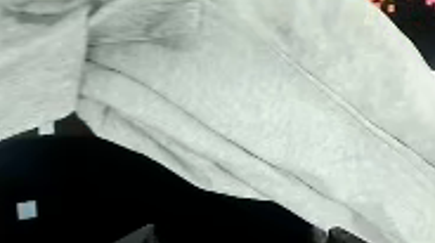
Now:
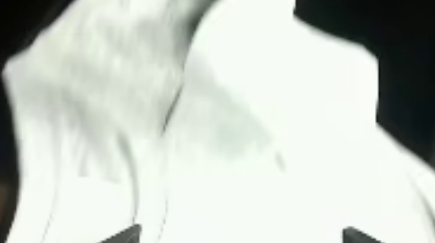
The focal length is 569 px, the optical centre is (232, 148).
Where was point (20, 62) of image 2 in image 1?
out of view
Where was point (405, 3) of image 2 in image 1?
out of view
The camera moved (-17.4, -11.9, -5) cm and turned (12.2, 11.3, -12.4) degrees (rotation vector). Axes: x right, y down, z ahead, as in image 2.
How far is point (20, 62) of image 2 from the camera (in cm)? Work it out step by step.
Same point in image 1: out of view, so can't triangulate
Depth by eye ≈ 30.2 cm
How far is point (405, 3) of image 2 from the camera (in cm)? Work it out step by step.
Same point in image 1: out of view, so can't triangulate
Depth by eye ≈ 44.5 cm
